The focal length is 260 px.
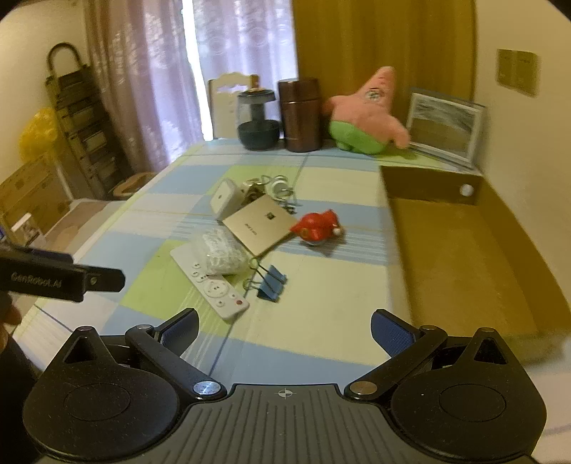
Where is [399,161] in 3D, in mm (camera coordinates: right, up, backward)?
(280, 206, -581)

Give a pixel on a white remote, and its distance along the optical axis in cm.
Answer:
(211, 282), 32.4 cm

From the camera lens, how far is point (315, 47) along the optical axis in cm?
55.9

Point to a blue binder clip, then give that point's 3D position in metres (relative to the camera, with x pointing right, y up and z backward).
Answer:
(271, 282), at (-0.015, -0.044, -0.323)

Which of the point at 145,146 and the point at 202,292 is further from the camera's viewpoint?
the point at 145,146

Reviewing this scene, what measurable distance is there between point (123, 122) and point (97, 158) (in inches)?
14.64

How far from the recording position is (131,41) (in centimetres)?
123.1

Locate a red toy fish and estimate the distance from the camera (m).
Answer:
(316,227), 0.354 m

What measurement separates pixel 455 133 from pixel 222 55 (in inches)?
56.48

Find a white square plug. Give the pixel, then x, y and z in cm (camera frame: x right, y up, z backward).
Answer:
(223, 198), at (-10.0, 7.9, -43.2)

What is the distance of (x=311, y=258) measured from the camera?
0.362 meters

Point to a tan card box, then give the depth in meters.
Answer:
[261,225], 0.398 meters

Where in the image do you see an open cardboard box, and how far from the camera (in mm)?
(460, 250), 335 mm

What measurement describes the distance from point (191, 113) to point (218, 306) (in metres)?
1.697

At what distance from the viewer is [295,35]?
1.798ft

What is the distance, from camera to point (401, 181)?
0.429 meters

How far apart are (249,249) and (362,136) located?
40.4cm

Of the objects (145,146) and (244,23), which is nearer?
(244,23)

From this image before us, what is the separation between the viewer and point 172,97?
4.992 feet

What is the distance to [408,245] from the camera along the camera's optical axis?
1.166 feet

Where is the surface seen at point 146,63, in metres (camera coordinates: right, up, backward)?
(-0.956, 1.273, -1.354)

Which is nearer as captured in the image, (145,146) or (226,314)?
(226,314)

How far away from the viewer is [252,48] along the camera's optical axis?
4.081 feet
